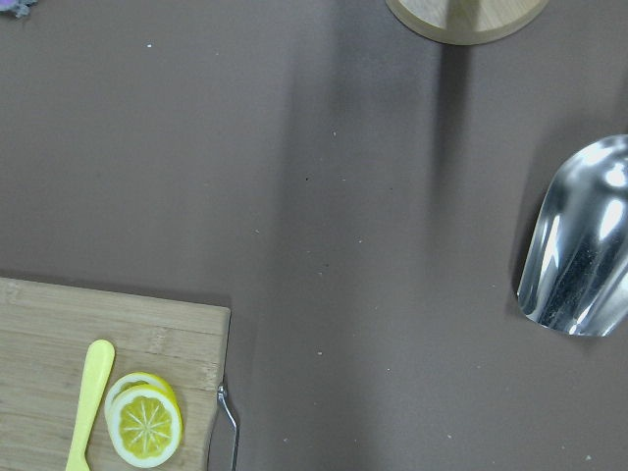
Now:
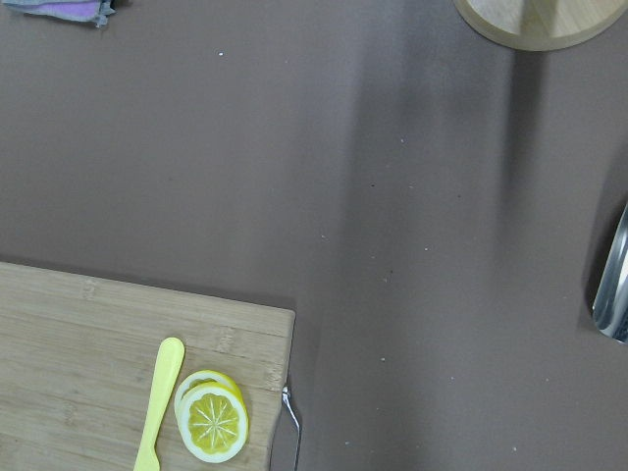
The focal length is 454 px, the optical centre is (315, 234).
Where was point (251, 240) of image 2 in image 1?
[184, 237]
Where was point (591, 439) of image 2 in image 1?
[520, 422]
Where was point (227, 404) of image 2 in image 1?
[159, 406]
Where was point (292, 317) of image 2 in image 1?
[227, 314]
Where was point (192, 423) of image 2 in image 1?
[123, 428]
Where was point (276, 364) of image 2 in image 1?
[210, 363]
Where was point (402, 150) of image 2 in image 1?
[335, 143]
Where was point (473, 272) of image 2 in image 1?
[406, 263]
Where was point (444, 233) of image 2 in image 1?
[378, 225]
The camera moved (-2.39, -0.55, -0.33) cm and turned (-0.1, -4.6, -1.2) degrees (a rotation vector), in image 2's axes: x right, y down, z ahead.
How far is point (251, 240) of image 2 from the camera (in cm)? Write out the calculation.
Same point in image 1: (184, 237)
Lens distortion: small
Corrected for the turn = (184, 237) rotated by (0.1, 4.6, 1.2) degrees = (223, 234)
Shift in x = 223 - 251 = -28 px
Pixels from centre = 223 - 315 = -92 px
Depth = (focal length × move right - pixels from centre × move ahead) / shift = (454 × (-2.39) - (-92) × (-0.33)) / (-28) = (-1085.06 - 30.36) / (-28) = -1115.42 / (-28) = 39.8 cm
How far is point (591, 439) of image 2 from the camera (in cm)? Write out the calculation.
Same point in image 1: (520, 422)
Lens distortion: small
Corrected for the turn = (520, 422) rotated by (0.1, 4.6, 1.2) degrees = (561, 434)
Shift in x = 561 - 591 = -30 px
Pixels from centre = 561 - 315 = 246 px
Depth = (focal length × move right - pixels from centre × move ahead) / shift = (454 × (-2.39) - 246 × (-0.33)) / (-30) = (-1085.06 - (-81.18)) / (-30) = -1003.88 / (-30) = 33.5 cm
